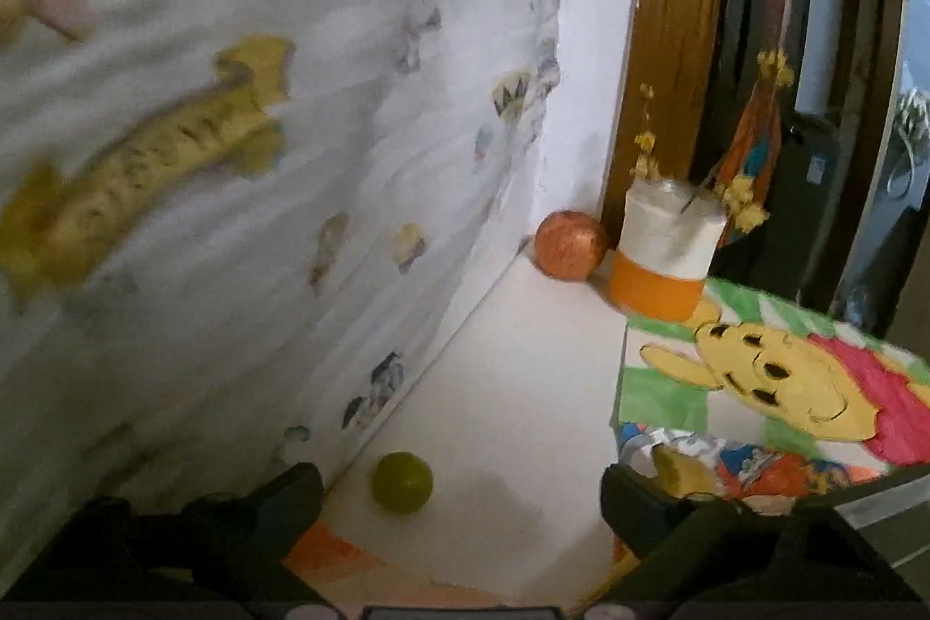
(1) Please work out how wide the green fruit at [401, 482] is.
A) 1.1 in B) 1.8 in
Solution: A)
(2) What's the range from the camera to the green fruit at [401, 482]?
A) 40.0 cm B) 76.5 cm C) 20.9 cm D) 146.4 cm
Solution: C)
